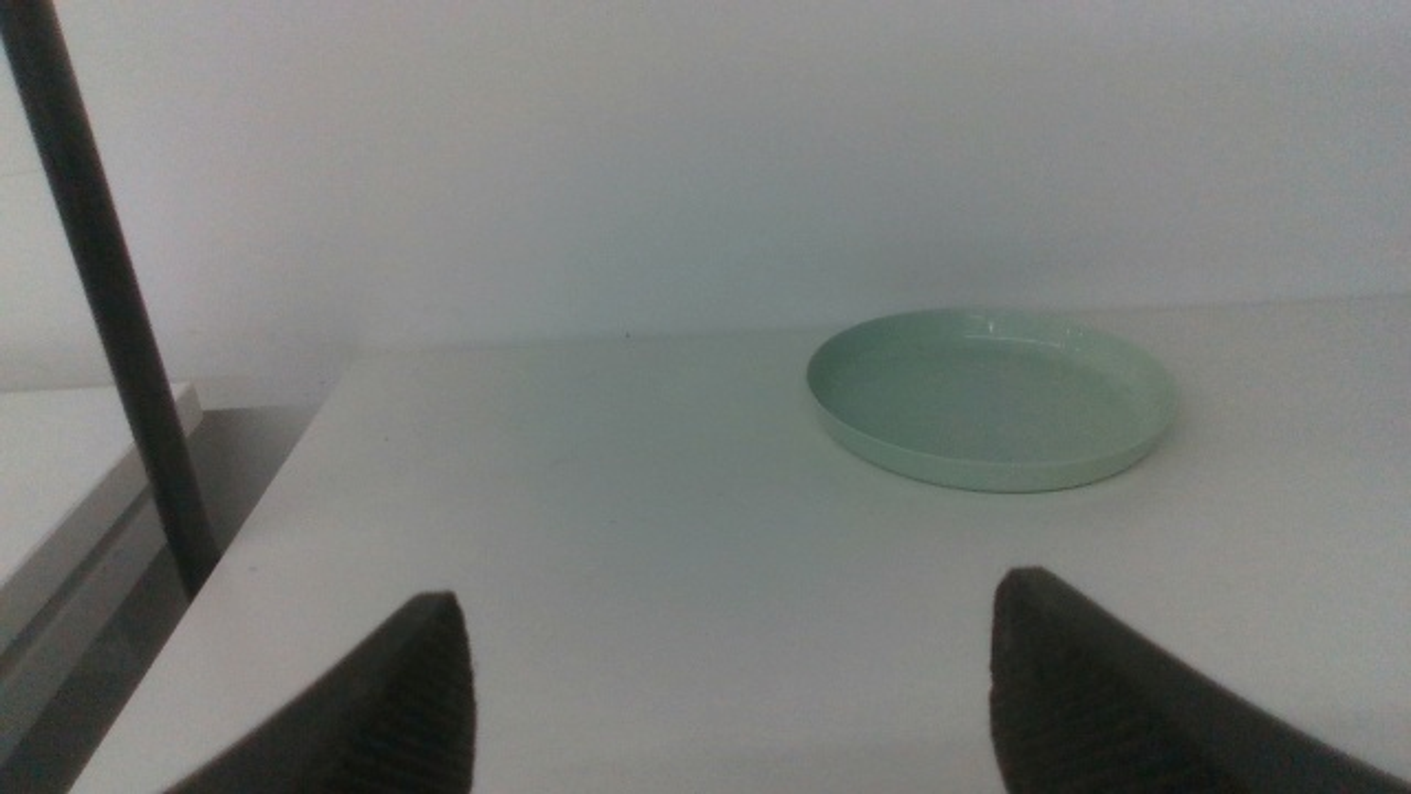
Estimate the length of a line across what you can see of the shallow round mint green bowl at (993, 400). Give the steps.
True size ≈ 18.2 cm
Edge pixels: (816, 401), (1173, 401)
Apparent size = 1173 − 816 = 357 px
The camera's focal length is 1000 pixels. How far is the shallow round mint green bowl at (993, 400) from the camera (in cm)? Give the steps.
Distance = focal length × true size / apparent size = 1000 × 18.2 / 357 = 51.0 cm
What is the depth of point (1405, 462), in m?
0.476
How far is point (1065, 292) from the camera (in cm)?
65.7
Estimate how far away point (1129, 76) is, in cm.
59.6
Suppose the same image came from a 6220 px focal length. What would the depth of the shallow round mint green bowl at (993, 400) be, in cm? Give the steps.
Distance = focal length × true size / apparent size = 6220 × 18.2 / 357 = 317.1 cm
